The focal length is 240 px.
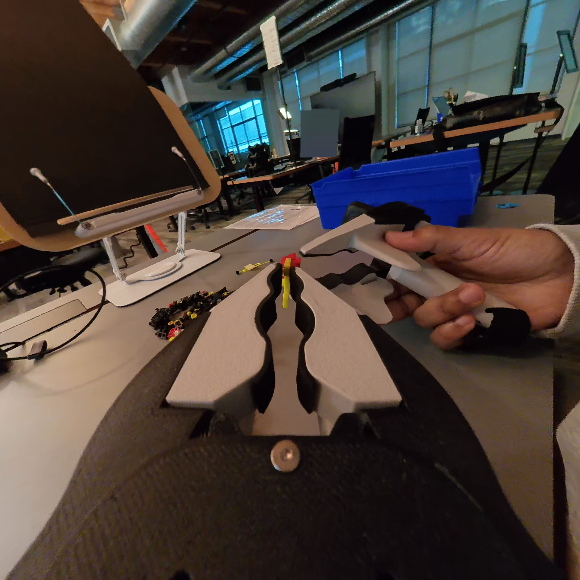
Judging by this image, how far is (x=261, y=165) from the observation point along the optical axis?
8.196ft

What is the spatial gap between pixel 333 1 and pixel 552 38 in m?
3.822

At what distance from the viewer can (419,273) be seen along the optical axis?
19.5 centimetres

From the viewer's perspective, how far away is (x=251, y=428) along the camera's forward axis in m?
0.186

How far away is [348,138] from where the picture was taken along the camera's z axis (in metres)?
2.219

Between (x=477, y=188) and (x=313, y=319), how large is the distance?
1.675 feet

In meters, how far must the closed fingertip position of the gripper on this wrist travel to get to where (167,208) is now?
0.370

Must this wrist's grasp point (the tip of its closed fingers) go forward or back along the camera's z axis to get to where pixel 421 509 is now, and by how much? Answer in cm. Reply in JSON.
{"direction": "back", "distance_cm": 10.9}

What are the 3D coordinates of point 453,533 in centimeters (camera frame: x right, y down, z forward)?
(2.7, 4.1, 4.1)

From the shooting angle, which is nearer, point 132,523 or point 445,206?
point 132,523

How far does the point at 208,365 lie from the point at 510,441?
0.187 meters

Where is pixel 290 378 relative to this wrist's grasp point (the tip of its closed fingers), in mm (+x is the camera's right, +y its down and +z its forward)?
(1, 95, 68)

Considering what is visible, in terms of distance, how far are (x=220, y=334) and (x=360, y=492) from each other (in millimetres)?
59

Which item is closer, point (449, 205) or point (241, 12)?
point (449, 205)

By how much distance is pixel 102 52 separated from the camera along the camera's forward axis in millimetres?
433

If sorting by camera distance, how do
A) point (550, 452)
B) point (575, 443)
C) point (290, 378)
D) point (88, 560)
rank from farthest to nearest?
point (290, 378)
point (550, 452)
point (575, 443)
point (88, 560)

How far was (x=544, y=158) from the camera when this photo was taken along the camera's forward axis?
345.8 cm

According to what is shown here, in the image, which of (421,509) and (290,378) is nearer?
(421,509)

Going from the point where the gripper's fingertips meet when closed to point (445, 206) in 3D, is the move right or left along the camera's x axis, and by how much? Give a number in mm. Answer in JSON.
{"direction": "right", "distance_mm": 261}

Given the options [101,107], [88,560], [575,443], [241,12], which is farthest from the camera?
[241,12]

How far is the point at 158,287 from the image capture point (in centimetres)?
45.9

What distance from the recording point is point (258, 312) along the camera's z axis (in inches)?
3.74

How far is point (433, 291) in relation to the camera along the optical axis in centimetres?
19.2

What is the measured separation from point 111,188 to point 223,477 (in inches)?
18.58

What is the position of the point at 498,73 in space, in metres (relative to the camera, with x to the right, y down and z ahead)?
(4.047, -4.194, 4.722)

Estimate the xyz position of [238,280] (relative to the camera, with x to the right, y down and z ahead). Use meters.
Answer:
(-0.090, -0.017, 0.426)

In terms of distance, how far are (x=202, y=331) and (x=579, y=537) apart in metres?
0.188
